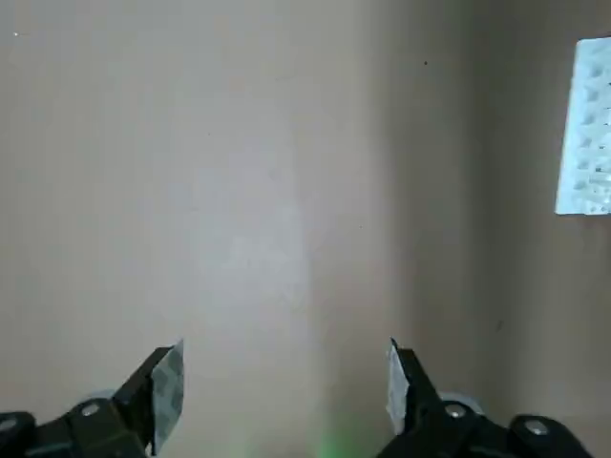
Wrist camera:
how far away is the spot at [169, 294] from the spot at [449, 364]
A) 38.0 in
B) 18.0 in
B) 18.0 in
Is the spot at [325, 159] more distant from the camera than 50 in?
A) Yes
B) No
B) No
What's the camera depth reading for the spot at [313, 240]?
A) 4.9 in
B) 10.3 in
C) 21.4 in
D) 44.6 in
C) 21.4 in
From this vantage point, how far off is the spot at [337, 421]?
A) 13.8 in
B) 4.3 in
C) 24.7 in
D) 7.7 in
C) 24.7 in
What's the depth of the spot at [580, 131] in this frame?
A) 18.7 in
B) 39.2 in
A) 18.7 in
